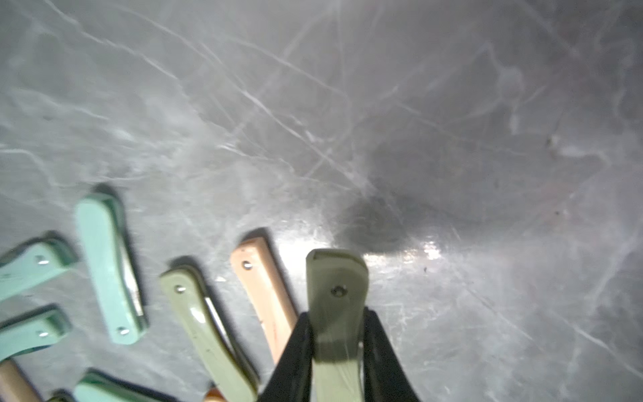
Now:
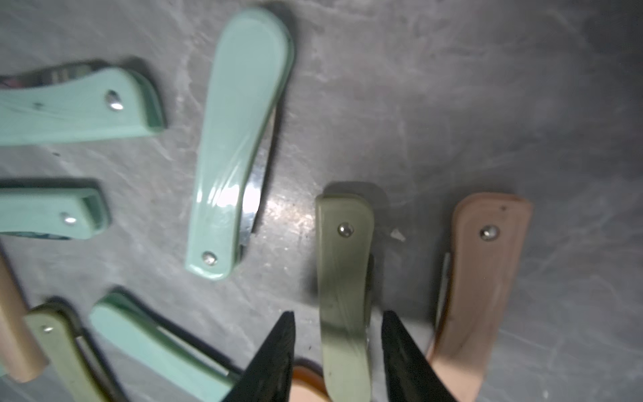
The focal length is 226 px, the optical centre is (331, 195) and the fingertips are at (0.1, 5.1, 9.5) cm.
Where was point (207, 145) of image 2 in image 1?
[93, 267]
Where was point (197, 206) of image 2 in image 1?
[102, 302]
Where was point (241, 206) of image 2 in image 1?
[128, 293]
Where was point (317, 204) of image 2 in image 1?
[162, 279]
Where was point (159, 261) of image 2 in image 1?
[106, 342]
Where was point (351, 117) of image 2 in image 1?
[162, 224]
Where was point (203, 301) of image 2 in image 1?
[141, 360]
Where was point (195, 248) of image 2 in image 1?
[112, 327]
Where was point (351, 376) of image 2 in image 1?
[230, 380]
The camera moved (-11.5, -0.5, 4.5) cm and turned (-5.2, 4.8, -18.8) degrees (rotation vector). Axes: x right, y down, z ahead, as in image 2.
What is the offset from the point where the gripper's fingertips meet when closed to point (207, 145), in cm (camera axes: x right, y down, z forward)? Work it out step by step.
Same point in image 1: (93, 267)
Lens distortion: small
Corrected for the turn = (93, 267) rotated by (5.2, -4.8, 18.8) degrees = (43, 161)
Shift in x = 43 - 207 = -164 px
Pixels from centre = 43 - 331 = -288 px
Depth = (focal length · move right - pixels from centre · move ahead) / shift = (226 · (-11.5) - (-288) · 4.5) / (-164) = (-2599 - (-1296)) / (-164) = -1303 / (-164) = 7.9 cm
Right of the camera ≈ -4.4 cm
Down from the camera ≈ -1.6 cm
From the fingertips = (right, down, depth) - fingertips = (-4.4, -1.6, 7.9) - (0.1, 5.1, 9.5) = (-4.5, -6.7, -1.6) cm
Between the fingers? no
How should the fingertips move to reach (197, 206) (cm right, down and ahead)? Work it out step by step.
Same point in image 1: (102, 302)
Lens distortion: small
Corrected for the turn = (102, 302) rotated by (5.2, -4.8, 18.8) degrees = (45, 200)
Shift in x = 45 - 197 = -152 px
Pixels from centre = 45 - 331 = -286 px
Depth = (focal length · move right - pixels from centre · move ahead) / shift = (226 · (-11.5) - (-286) · 4.5) / (-152) = (-2599 - (-1287)) / (-152) = -1312 / (-152) = 8.6 cm
Right of the camera = (x - centre x) · depth / focal length = (197 - 331) · 8.6 / 226 = -5.1 cm
Down from the camera = (y - centre y) · depth / focal length = (206 - 195) · 8.6 / 226 = 0.4 cm
From the fingertips = (right, down, depth) - fingertips = (-5.1, 0.4, 8.6) - (0.1, 5.1, 9.5) = (-5.2, -4.7, -0.9) cm
Between the fingers? no
